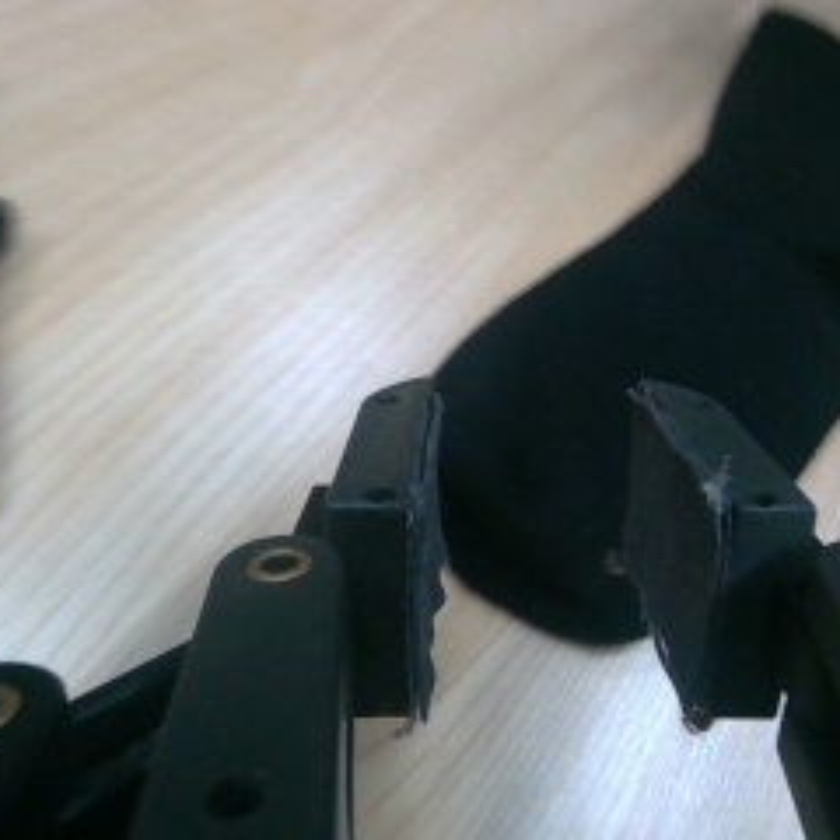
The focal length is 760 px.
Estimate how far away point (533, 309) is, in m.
0.195
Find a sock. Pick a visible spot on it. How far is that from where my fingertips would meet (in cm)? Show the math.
Where the fingertips would meet: at (534, 464), depth ~ 11.2 cm
Sock: at (761, 288), depth ~ 21.5 cm
Forward = object depth - fingertip depth = 21.5 - 11.2 = 10.3 cm
Right of the fingertips ~ 7.4 cm
Down from the fingertips ~ -4.4 cm
Straight-line distance = sqrt(forward**2 + right**2 + down**2) = sqrt(10.3**2 + 7.4**2 + (-4.4)**2) = 13.4 cm
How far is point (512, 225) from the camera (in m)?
0.212
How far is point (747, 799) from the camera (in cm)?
14.2
